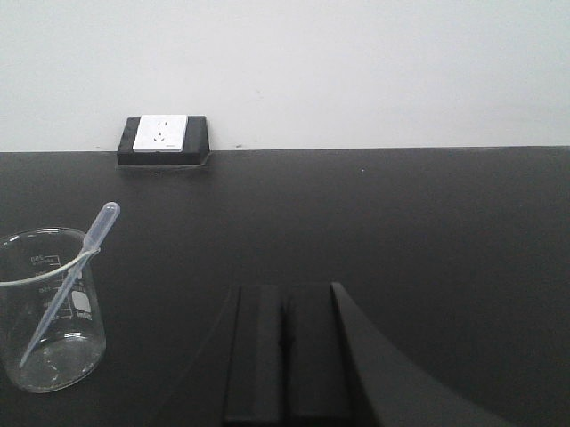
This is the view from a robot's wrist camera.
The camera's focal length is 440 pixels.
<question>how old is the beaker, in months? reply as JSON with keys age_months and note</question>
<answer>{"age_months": null, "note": "can't tell age from a photo"}</answer>
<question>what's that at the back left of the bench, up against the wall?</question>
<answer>a power outlet in a black housing</answer>
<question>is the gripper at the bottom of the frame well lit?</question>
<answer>No, it's very dark and hard to make out against the black surface.</answer>
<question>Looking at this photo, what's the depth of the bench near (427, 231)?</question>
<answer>Close to 20.8 inches.</answer>
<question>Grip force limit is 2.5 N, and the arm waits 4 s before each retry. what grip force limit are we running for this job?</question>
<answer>The grip force limit is 2.5 N.</answer>
